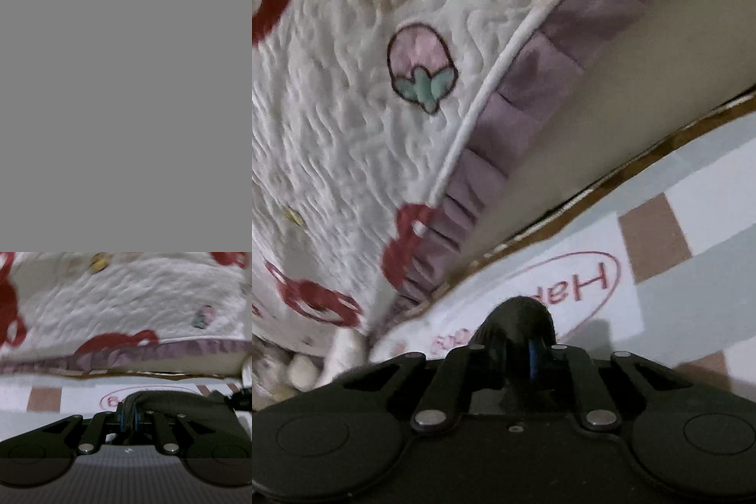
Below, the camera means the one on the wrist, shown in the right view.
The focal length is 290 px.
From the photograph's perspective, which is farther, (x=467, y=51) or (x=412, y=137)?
(x=412, y=137)

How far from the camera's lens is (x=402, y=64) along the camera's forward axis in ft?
0.59

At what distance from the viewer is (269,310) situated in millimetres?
609

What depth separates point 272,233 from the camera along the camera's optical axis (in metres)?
0.34

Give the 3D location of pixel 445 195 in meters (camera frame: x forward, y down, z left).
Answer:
(0.279, -0.056, 0.057)

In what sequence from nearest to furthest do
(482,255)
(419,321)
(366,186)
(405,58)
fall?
1. (405,58)
2. (366,186)
3. (482,255)
4. (419,321)

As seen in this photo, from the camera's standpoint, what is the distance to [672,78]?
15.8cm

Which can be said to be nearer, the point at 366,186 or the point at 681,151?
the point at 681,151

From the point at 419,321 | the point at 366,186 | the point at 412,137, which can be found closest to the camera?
the point at 412,137

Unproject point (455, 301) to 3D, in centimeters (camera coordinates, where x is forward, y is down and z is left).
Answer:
(36.2, 6.3, 6.2)

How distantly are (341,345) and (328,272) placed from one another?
0.704 ft

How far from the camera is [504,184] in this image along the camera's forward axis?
10.23 inches

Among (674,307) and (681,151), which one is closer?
(674,307)

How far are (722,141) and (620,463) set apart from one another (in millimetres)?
231

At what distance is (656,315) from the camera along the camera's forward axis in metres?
0.16

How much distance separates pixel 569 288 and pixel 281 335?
37.94 inches

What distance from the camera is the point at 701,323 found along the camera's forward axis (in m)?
0.13

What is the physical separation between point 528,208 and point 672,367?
0.663ft

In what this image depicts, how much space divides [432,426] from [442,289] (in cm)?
35.7

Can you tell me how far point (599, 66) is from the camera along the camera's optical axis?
160 mm

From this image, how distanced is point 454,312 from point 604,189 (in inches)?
8.89

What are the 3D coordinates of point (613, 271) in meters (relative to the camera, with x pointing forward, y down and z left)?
(0.200, 0.013, -0.079)

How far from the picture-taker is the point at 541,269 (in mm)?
264
